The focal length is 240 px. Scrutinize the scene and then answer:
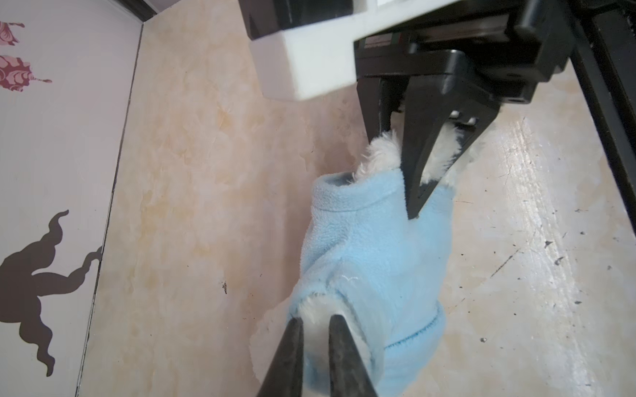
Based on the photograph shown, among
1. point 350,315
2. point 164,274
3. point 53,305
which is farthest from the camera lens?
point 53,305

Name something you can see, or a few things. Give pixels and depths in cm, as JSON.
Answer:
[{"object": "teddy bear", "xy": [379, 156], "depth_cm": 14.0}]

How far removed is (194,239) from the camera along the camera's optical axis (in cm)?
37.2

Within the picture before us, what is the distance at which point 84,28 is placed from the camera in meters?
0.503

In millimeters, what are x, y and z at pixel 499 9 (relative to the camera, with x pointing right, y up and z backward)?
(69, 67, -92)

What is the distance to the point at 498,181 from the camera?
240 mm

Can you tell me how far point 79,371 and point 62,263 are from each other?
178 mm

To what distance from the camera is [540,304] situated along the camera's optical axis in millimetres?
211

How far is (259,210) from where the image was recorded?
0.337m

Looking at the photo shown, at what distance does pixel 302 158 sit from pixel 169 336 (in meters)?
0.306

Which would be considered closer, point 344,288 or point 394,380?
point 344,288

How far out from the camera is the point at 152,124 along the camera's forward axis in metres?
0.475

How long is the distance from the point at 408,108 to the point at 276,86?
0.071 meters

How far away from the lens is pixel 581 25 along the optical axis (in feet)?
0.792

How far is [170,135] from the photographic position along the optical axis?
447 mm

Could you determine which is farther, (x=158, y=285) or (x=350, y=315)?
(x=158, y=285)

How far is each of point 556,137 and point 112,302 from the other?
64.0cm

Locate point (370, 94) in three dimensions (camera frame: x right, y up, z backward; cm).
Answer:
(3.0, 5.7, -14.2)
